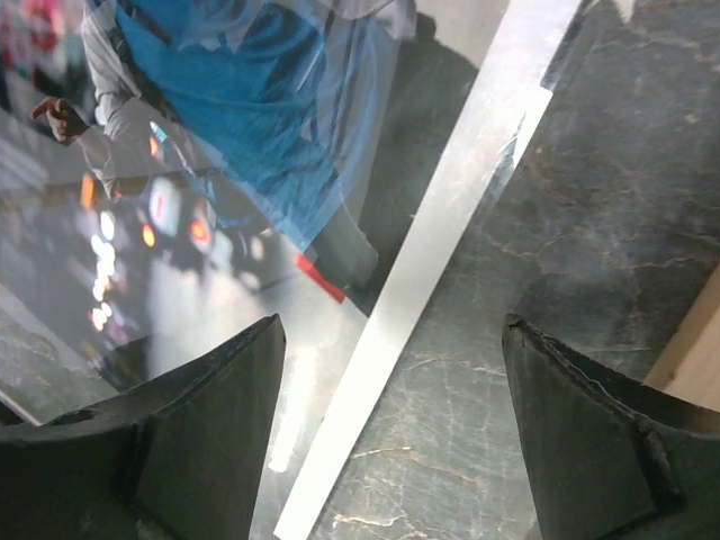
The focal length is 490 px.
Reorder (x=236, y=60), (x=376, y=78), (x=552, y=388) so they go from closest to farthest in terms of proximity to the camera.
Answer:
(x=552, y=388)
(x=376, y=78)
(x=236, y=60)

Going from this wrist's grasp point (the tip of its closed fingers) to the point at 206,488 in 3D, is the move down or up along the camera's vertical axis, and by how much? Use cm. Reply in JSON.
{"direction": "down", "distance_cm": 2.3}

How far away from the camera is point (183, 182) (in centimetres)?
20.2

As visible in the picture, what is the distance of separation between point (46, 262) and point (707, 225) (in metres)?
0.308

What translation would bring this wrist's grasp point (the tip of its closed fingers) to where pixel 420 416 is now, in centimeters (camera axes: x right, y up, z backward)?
(1.2, -3.7, -3.0)

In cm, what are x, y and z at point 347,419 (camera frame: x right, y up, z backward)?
(-0.5, -6.0, -19.6)

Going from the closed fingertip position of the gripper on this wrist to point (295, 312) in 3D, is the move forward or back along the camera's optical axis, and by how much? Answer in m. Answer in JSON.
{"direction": "forward", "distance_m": 0.042}

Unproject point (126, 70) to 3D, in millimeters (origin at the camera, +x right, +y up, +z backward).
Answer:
(-92, 79, -200)

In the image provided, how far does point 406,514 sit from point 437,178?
0.140m

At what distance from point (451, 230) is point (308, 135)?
0.058m

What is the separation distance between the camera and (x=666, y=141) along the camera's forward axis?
0.112 meters

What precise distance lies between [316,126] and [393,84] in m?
0.031

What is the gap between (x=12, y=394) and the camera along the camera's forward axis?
0.378 meters

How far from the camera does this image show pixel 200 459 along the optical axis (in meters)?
0.088

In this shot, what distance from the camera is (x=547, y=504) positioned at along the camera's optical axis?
104 millimetres

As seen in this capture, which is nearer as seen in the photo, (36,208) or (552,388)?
(552,388)

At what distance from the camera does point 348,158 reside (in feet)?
0.517

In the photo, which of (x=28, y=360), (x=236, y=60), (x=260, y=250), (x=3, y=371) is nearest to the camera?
(x=236, y=60)

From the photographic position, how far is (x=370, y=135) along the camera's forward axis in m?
0.151

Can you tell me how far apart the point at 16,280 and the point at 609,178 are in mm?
331

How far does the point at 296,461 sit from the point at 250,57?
0.552 feet

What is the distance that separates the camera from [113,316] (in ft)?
0.860

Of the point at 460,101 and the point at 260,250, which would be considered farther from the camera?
the point at 260,250

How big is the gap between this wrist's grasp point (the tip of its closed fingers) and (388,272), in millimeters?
21

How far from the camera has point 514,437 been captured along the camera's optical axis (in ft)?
0.526

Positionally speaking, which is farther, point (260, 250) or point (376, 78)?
point (260, 250)

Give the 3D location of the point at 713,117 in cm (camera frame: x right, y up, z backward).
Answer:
(8.2, 3.5, -10.5)
